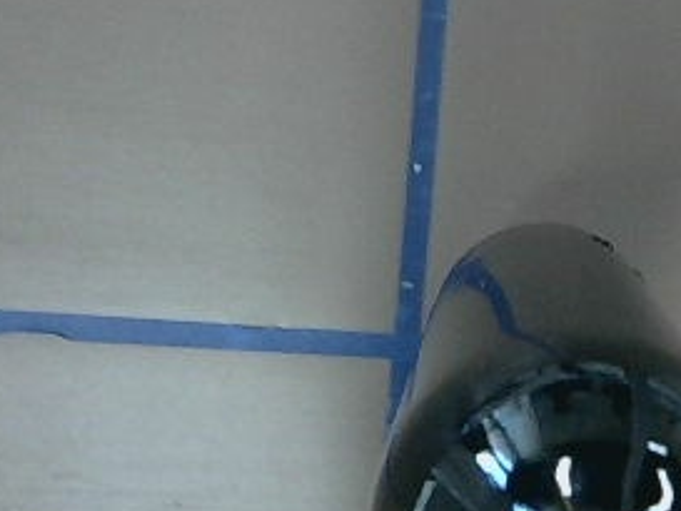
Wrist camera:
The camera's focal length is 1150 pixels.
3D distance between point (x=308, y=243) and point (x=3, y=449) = 13 cm
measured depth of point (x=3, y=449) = 44 cm
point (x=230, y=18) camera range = 42 cm
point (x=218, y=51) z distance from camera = 42 cm
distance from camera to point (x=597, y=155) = 41 cm
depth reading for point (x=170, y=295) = 43 cm
